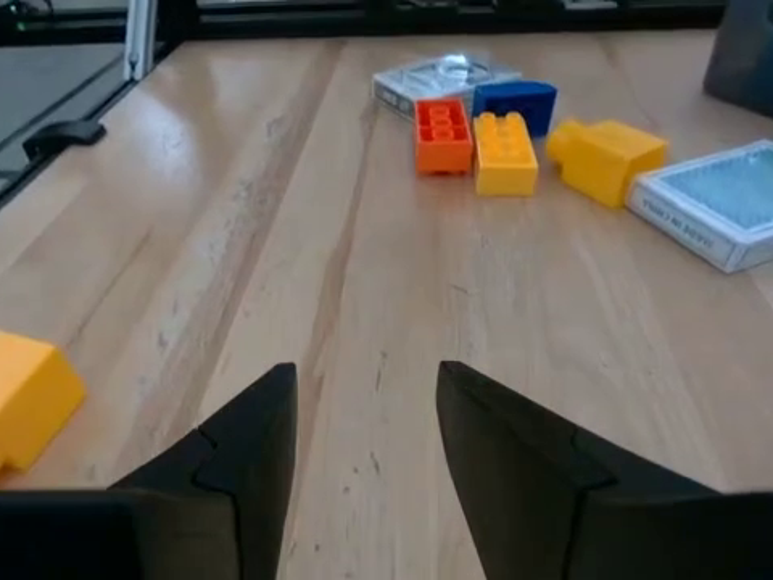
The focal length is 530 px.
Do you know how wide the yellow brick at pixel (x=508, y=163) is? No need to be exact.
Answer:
0.03 metres
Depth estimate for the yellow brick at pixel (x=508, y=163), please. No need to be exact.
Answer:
0.29 metres
